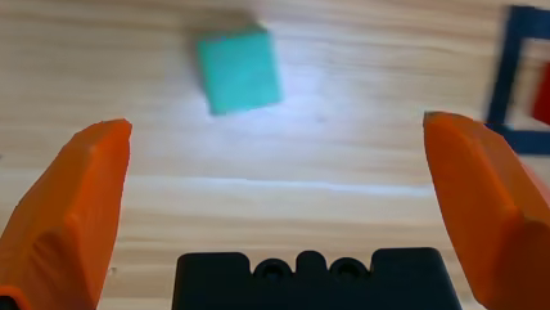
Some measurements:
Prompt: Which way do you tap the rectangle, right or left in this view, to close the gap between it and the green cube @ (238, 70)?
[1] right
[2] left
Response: [2]

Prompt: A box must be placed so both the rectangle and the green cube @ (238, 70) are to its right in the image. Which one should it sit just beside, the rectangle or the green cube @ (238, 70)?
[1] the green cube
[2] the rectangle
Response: [1]

